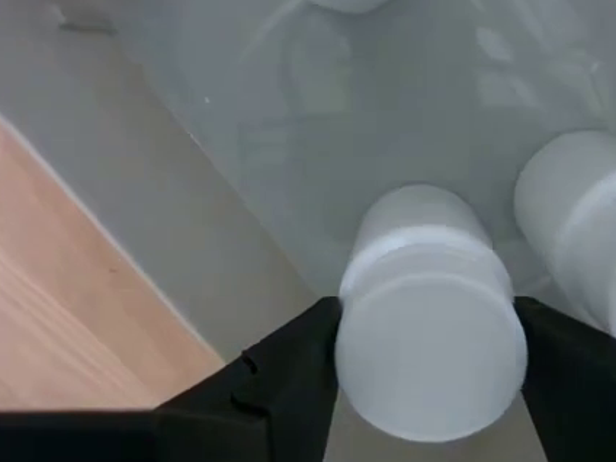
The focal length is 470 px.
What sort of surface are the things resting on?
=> They're on a smooth, slightly shiny grey surface.
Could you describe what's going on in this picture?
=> A black gripper is reaching in around a white, round-capped container that looks like a small bottle. Another white container sits to its right, and part of a third white object shows at the top edge. They are on a smooth grey surface, with a light wood-toned area off to the left.
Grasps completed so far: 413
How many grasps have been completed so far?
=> 413 grasps
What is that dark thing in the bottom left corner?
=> It's part of the black gripper.
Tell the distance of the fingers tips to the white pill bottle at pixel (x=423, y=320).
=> 0.029 metres.
